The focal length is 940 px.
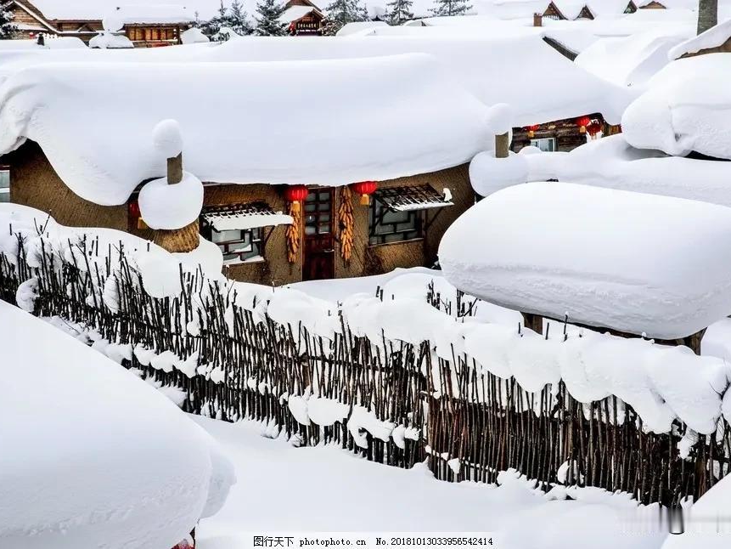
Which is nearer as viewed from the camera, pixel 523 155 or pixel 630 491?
pixel 630 491

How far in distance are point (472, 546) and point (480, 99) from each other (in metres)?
12.6

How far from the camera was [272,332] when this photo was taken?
7.35m

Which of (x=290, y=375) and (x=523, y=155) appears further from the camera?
(x=523, y=155)

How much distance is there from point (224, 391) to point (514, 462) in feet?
8.94

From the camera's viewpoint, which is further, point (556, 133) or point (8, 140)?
point (556, 133)

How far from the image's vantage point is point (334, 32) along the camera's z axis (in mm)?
43256

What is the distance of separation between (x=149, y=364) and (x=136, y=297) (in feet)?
2.05

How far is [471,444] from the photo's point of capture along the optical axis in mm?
6451

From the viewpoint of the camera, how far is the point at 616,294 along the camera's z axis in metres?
6.72

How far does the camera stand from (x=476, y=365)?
632 centimetres

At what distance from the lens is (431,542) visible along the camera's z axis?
18.0ft

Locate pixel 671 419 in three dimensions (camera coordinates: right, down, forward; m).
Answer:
(1.77, 0.84, 5.45)

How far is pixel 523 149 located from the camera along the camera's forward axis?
55.0 ft

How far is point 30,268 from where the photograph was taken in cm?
1001

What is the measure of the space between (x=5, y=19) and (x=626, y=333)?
33.5m

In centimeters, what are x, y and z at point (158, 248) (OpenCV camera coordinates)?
(-217, -27, 988)

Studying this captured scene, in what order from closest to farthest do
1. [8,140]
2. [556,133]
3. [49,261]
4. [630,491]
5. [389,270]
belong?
[630,491] → [49,261] → [8,140] → [389,270] → [556,133]

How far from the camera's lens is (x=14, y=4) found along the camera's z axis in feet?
123

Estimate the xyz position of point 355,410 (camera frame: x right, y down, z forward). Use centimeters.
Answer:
(-8, 101, 697)

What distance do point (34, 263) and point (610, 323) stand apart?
5.99 m

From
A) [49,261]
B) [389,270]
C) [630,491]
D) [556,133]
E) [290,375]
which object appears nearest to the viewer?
[630,491]

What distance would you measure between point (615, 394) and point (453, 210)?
1044 cm
